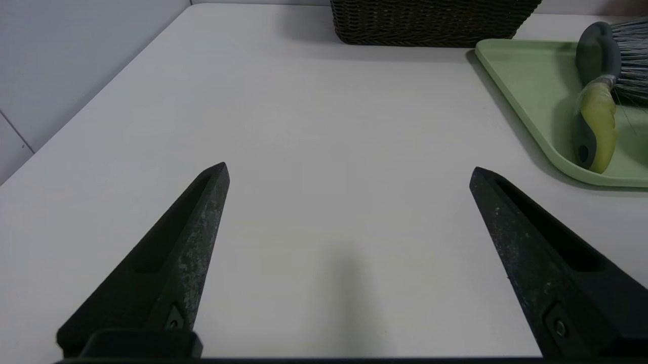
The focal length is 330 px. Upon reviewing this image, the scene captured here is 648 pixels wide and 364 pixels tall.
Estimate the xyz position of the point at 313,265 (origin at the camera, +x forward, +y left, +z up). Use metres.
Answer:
(0.199, 0.006, -0.049)

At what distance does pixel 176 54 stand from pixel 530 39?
494mm

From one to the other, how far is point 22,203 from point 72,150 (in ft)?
0.198

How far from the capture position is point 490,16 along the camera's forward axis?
0.398 metres

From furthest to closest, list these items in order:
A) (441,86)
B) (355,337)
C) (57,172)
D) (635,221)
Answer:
(441,86)
(57,172)
(635,221)
(355,337)

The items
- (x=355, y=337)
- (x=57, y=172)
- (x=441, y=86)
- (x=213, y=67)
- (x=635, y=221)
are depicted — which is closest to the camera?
(x=355, y=337)

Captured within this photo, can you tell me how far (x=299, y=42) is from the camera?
1.459 ft

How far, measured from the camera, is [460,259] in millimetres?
203

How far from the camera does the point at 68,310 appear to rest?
17.7 cm

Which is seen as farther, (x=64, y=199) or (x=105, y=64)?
(x=105, y=64)

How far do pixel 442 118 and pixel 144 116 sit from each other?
0.946 feet

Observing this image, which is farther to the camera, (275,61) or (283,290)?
(275,61)

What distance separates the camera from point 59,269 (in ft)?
0.636

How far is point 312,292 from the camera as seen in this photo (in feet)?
0.610

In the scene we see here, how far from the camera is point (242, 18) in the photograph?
1.682 ft

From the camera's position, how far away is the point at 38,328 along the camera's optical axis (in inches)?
6.69

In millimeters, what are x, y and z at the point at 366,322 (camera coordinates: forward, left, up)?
(175, -23, -74)

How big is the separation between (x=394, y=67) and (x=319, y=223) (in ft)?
0.830

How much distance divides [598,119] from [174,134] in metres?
0.358

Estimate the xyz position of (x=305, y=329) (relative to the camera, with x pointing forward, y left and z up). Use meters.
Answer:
(0.171, 0.009, -0.077)

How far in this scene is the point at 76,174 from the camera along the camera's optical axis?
0.253m

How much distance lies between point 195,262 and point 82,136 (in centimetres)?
27.4

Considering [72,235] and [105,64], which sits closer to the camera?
[72,235]
